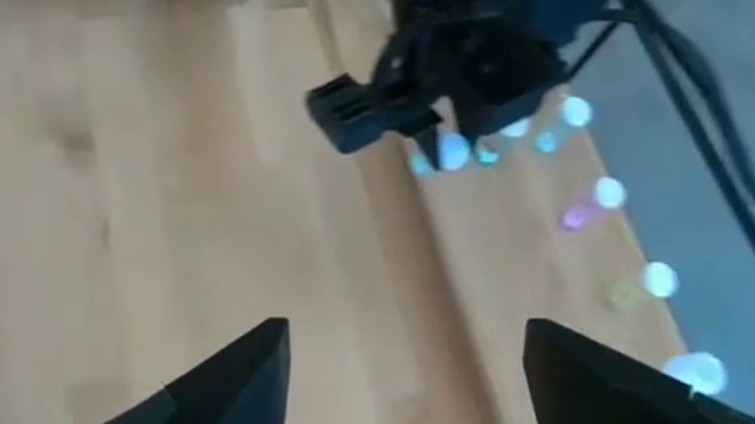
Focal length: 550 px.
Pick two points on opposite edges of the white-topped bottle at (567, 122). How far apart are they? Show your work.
Physical size ≈ 6.2 cm
Endpoints: (546, 152), (583, 101)
Size in the image = √((583 − 546)² + (152 − 101)²) = 63 px
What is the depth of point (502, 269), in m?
0.485
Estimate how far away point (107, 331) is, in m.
0.443
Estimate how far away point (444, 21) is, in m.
0.296
